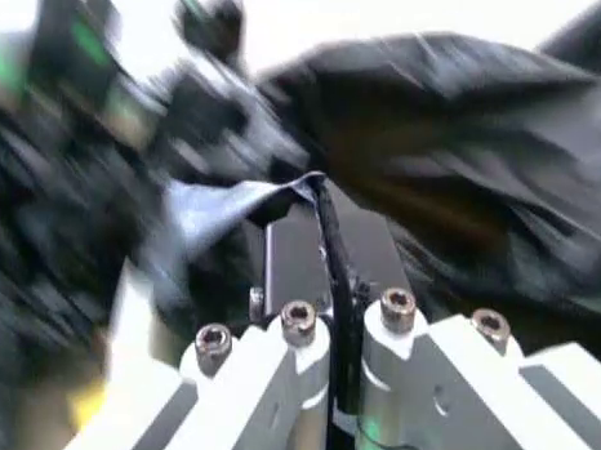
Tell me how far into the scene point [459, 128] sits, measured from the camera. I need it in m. 0.229m
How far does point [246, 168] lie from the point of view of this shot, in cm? 24.0cm
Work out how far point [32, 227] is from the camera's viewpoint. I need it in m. 0.624m
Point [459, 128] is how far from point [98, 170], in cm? 60.5cm
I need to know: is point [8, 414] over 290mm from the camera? yep
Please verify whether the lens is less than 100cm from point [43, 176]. yep
